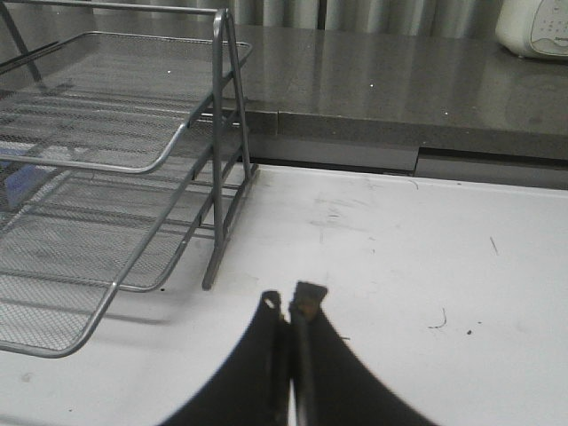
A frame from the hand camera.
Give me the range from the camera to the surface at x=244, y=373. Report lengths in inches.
~3.0in.
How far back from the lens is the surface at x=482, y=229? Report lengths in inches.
~23.1in.
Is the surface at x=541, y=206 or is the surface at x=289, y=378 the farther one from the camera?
The surface at x=541, y=206.
